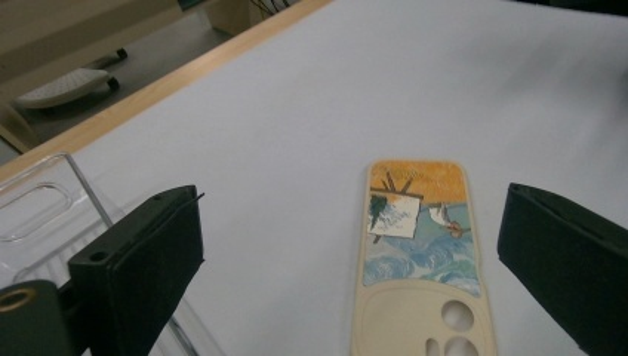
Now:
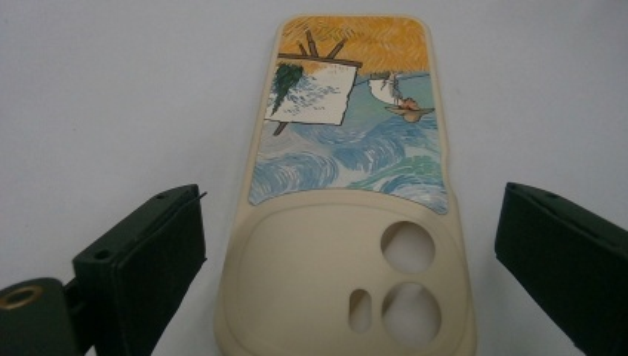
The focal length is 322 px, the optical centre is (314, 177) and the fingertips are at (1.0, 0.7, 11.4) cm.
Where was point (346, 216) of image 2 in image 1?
[420, 296]
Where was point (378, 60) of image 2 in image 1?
[433, 194]
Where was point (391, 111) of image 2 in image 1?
[443, 230]
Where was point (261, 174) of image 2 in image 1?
[368, 267]
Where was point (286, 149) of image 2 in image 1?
[381, 252]
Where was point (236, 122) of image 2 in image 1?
[346, 231]
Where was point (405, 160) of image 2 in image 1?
[453, 263]
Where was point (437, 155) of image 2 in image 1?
[473, 259]
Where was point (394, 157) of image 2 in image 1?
[447, 260]
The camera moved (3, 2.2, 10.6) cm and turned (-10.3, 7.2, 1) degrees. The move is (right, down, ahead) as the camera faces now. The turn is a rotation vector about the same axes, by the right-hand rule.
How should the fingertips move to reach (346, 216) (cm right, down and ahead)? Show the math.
Same point in image 1: (420, 296)
Lens distortion: small
Without the rotation = (420, 296) rotated by (10.3, -7.2, -1) degrees = (374, 230)
Parallax in x = 374 − 346 = 28 px
Pixels from centre = 374 − 314 = 60 px
Depth = (focal length × move right − pixels from centre × move ahead) / parallax = (322 × 3 − 60 × 10.6) / 28 = (966 − 636) / 28 = 330 / 28 = 11.8 cm
Right of the camera = (x − centre x) × depth / focal length = (346 − 314) × 11.8 / 322 = 1.2 cm
Down from the camera = (y − centre y) × depth / focal length = (216 − 177) × 11.8 / 322 = 1.4 cm
From the fingertips = (right, down, depth) − fingertips = (1.2, 1.4, 11.8) − (1.0, 0.7, 11.4) = (0.2, 0.7, 0.4) cm
If I closed now, would that point be between the fingertips? yes
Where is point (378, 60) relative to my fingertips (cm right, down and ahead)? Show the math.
Same point in image 1: (433, 194)
Lens distortion: small
Without the rotation = (433, 194) rotated by (10.3, -7.2, -1) degrees = (389, 135)
Parallax in y = 135 − 60 = 75 px
Pixels from centre = 135 − 177 = -42 px
Depth = (focal length × move down − pixels from centre × move ahead) / parallax = (322 × 2.2 − (-42) × 10.6) / 75 = (708.4 − (-445.2)) / 75 = 1153.6 / 75 = 15.4 cm
Right of the camera = (x − centre x) × depth / focal length = (378 − 314) × 15.4 / 322 = 3.1 cm
Down from the camera = (y − centre y) × depth / focal length = (60 − 177) × 15.4 / 322 = -5.6 cm
From the fingertips = (right, down, depth) − fingertips = (3.1, -5.6, 15.4) − (1.0, 0.7, 11.4) = (2.1, -6.3, 4.0) cm
If I closed now, would that point be between the fingertips? no
